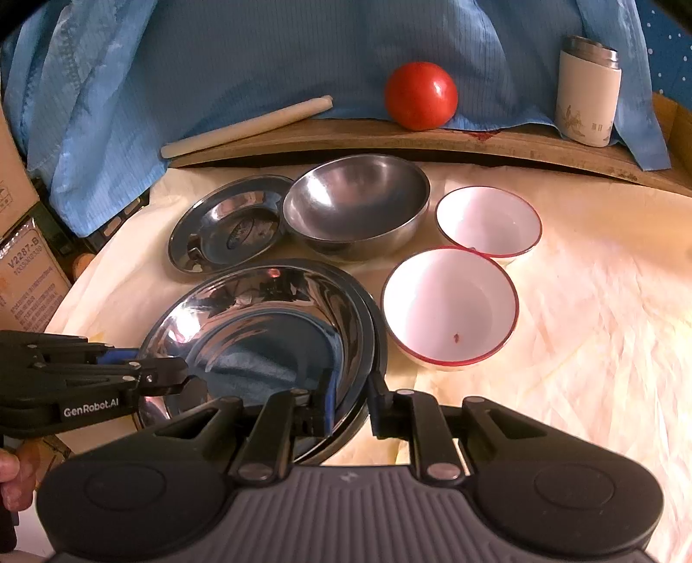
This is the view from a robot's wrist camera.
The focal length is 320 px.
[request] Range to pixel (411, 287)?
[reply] 22.6 cm
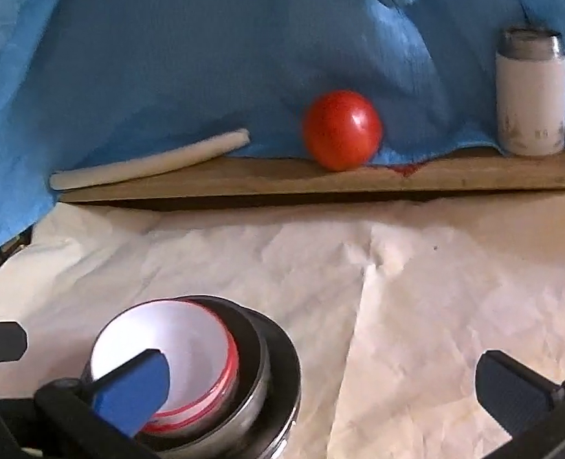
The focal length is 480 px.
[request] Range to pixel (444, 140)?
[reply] 44.3 cm
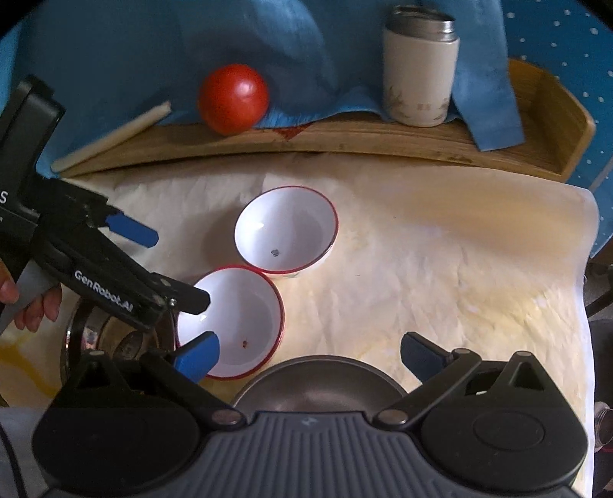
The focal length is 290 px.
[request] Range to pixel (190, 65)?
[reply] 23.1 cm
